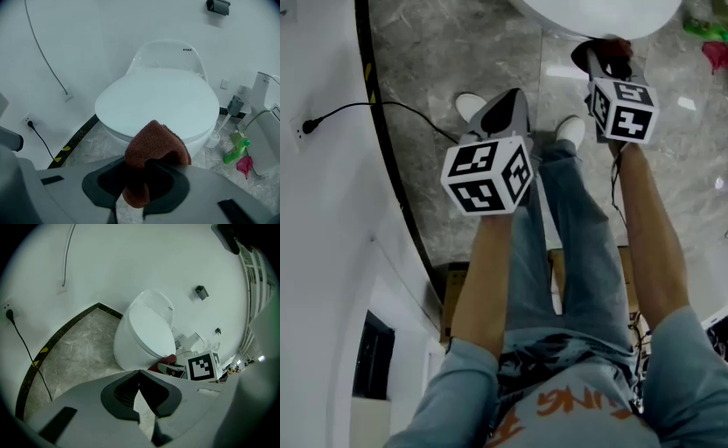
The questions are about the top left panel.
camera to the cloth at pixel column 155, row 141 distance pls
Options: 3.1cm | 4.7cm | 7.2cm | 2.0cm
7.2cm
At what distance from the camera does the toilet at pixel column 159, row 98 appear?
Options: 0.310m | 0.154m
0.154m
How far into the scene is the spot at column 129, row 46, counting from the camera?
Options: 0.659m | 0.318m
0.659m
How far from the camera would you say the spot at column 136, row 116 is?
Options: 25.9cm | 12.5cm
12.5cm
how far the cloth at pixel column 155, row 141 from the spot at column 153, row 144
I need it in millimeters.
3mm
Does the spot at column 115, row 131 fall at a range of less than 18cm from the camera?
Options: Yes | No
Yes
